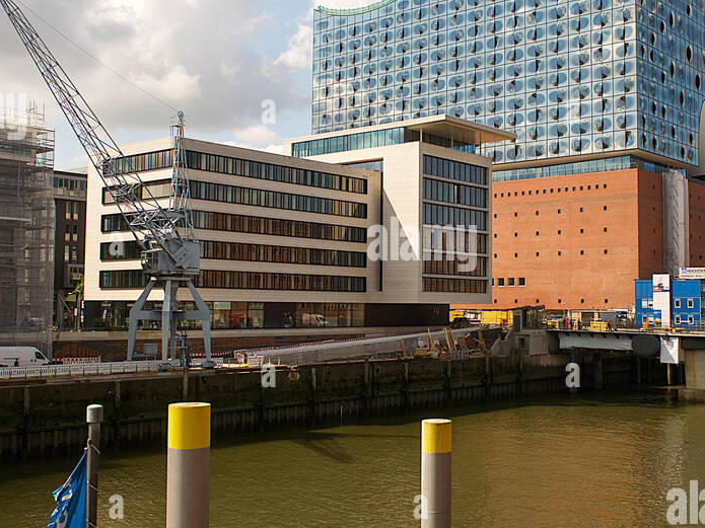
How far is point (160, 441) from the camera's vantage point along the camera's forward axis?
1696 inches

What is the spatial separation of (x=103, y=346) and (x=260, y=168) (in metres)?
21.8

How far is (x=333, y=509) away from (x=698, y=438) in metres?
25.3

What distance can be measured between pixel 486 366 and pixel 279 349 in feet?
58.4

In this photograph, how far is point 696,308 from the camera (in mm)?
72264

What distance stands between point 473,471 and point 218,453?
42.9 ft

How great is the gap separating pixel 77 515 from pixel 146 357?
164ft

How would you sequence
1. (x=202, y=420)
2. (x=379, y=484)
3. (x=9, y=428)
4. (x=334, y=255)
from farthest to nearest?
1. (x=334, y=255)
2. (x=9, y=428)
3. (x=379, y=484)
4. (x=202, y=420)

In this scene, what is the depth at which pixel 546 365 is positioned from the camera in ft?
235

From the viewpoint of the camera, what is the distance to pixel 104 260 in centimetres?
7303

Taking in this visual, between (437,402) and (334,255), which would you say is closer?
(437,402)

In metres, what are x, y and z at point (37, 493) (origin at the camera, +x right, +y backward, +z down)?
(-11.84, -31.19, 8.68)

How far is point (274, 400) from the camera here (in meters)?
49.0

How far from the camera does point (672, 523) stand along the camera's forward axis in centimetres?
2610

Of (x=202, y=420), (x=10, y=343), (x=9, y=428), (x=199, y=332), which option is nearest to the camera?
(x=202, y=420)

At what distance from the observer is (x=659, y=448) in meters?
40.9

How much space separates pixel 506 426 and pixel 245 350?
21.9m

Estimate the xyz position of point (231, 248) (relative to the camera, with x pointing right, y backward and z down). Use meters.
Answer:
(-10.18, -69.80, -1.24)

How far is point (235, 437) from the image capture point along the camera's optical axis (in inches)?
1792

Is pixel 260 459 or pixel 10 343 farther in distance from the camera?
pixel 10 343

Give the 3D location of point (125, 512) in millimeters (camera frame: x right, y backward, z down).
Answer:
(-7762, -28125, 8562)

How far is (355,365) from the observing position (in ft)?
179

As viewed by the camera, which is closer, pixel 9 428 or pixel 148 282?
pixel 9 428
